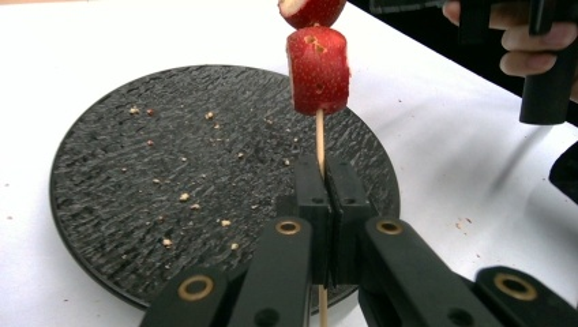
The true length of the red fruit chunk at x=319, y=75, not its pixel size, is 3 cm.
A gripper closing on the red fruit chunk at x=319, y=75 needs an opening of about 2 cm.
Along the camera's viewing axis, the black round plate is 19 cm out.
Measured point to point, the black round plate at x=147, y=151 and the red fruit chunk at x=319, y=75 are 14 cm apart.
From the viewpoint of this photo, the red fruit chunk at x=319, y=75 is 9 cm away.
